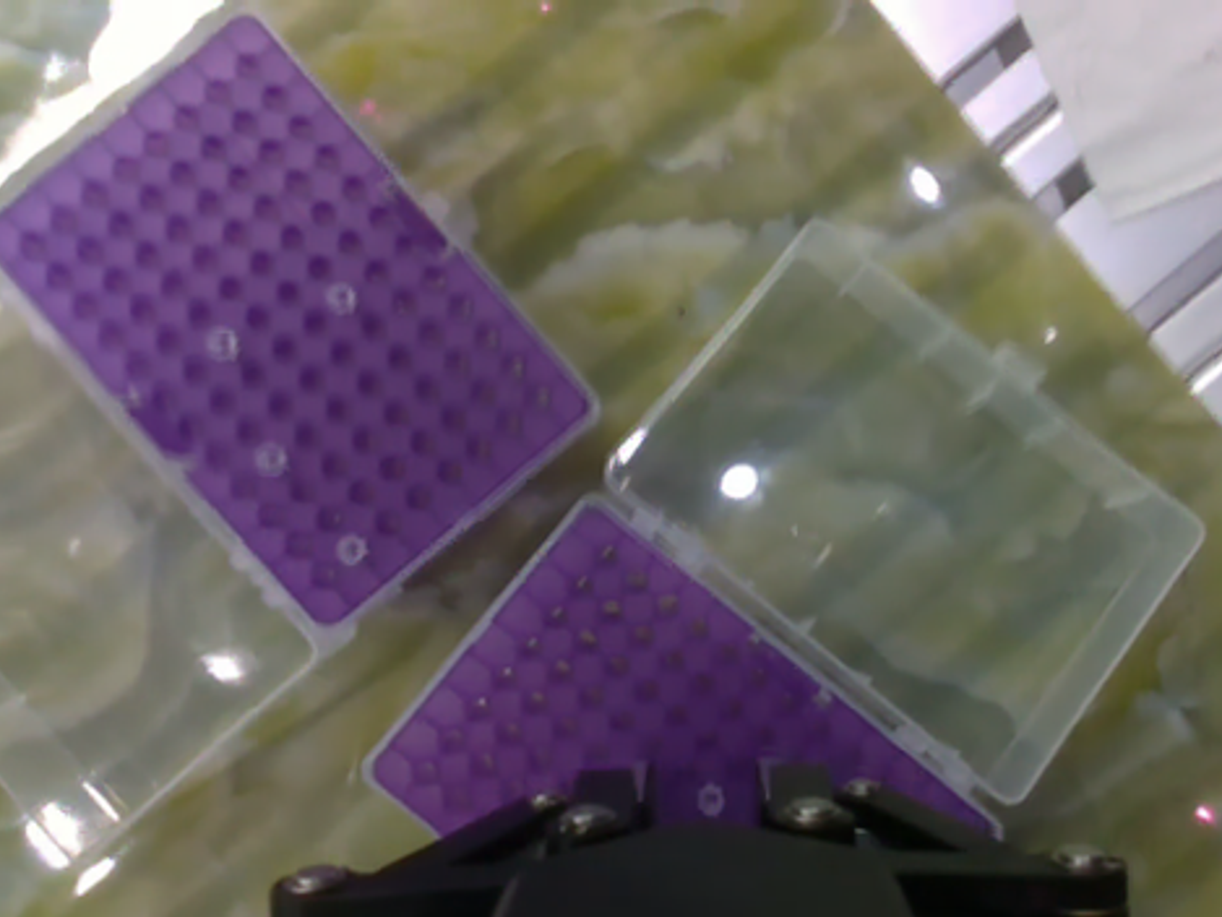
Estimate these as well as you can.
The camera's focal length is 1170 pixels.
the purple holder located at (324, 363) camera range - 0.265 m.
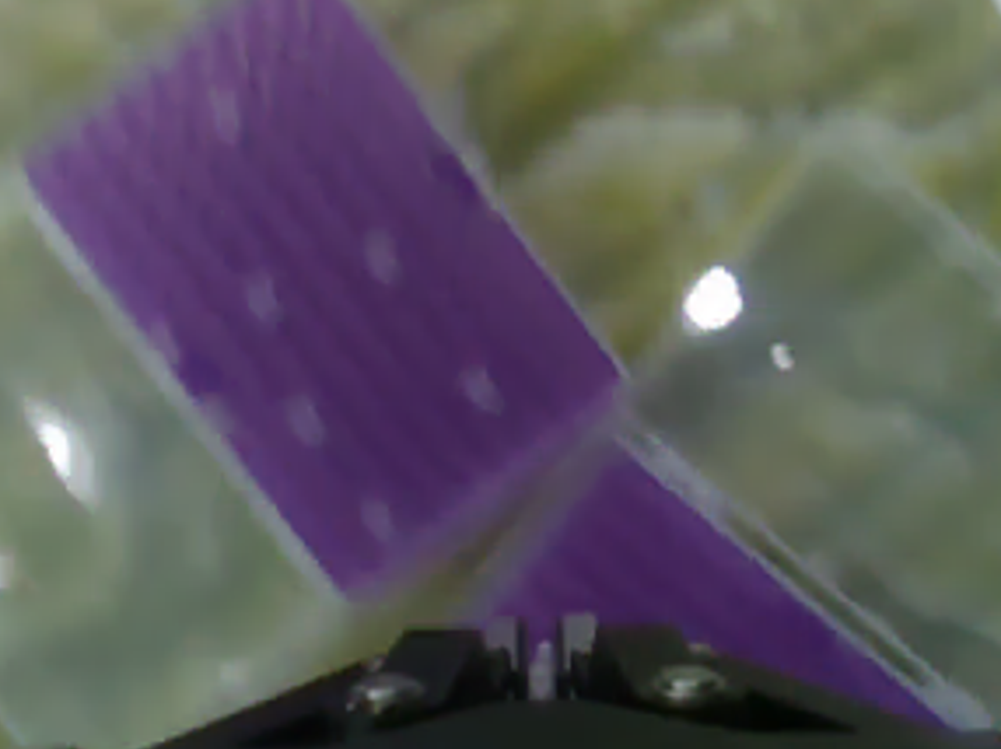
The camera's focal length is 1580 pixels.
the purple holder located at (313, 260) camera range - 0.348 m.
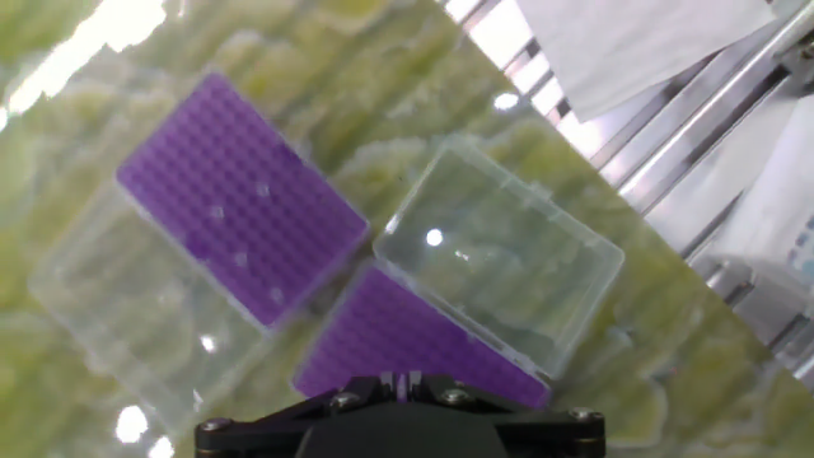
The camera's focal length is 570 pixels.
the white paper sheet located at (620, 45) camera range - 0.365 m.
